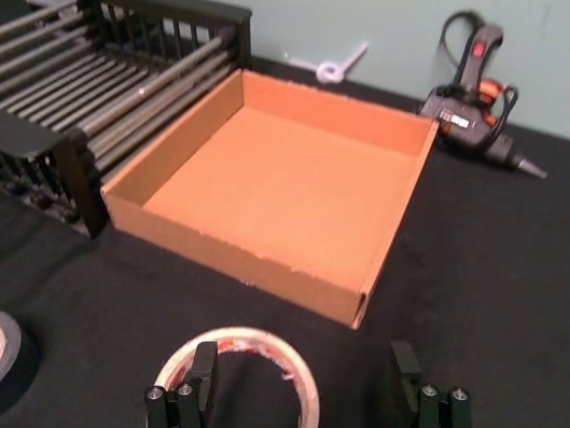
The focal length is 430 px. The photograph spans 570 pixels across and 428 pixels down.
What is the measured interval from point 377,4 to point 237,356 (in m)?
0.361

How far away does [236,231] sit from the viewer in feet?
1.065

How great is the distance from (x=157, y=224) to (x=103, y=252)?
5.1cm

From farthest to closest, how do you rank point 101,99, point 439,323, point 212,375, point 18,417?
1. point 101,99
2. point 439,323
3. point 18,417
4. point 212,375

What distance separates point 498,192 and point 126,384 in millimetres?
319

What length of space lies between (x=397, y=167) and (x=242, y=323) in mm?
201

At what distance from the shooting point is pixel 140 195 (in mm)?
336

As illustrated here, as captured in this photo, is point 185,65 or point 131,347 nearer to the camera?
point 131,347

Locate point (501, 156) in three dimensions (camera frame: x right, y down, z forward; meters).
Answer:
(0.191, -0.050, 0.372)

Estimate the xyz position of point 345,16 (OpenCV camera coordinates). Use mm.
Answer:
(64, -208, 450)

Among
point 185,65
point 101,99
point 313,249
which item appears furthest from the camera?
point 101,99

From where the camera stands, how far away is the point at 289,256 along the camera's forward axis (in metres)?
0.308

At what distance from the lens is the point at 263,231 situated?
0.325m

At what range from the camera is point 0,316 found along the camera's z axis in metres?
0.248

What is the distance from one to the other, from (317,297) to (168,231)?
114mm

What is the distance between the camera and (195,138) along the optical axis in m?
0.386

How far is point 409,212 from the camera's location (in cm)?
34.2

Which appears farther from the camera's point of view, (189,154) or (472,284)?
(189,154)

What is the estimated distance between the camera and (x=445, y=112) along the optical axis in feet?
1.245

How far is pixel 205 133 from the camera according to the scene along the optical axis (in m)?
0.398

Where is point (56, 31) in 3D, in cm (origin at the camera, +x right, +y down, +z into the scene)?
(-24.3, -19.4, 45.5)

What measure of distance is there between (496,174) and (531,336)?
16.3 cm

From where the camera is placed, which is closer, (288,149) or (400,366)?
(400,366)
